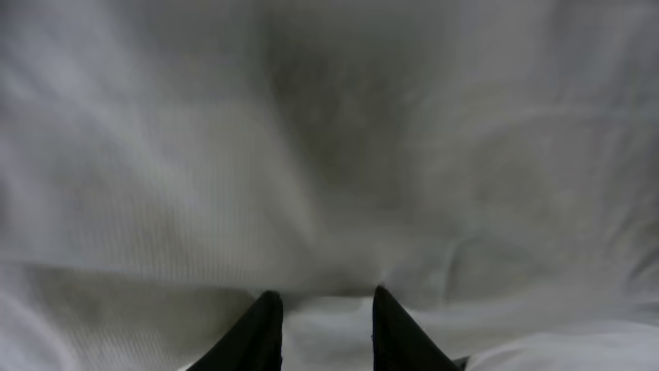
Prompt: For the white cloth seen at x=177, y=183, what's the left/right correction for the gripper?
Response: 41 millimetres to the left.

Prompt: How far must the end effector move forward until its tips are level with the white cloth seen at x=177, y=183?
Response: 11 millimetres.

